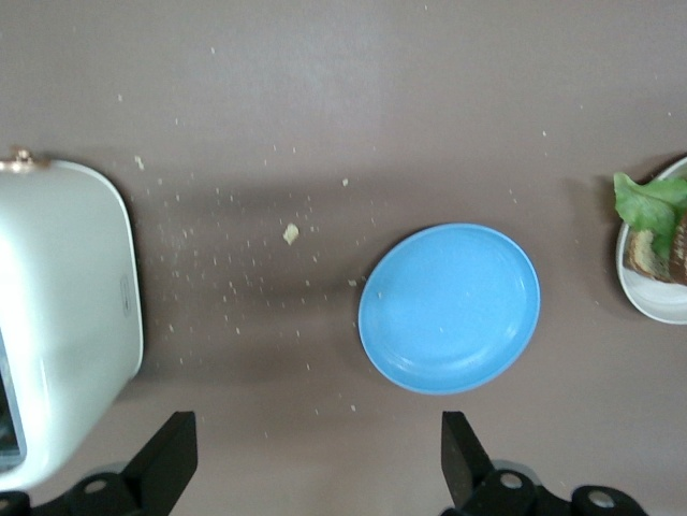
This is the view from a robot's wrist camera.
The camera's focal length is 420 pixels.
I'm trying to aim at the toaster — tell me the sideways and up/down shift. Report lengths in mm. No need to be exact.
189 millimeters left; 23 millimeters up
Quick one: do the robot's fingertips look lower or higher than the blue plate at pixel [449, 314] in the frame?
lower
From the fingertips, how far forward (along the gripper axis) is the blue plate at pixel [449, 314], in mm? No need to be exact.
300 millimeters
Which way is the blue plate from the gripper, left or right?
right
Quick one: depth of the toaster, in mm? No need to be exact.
296 millimeters
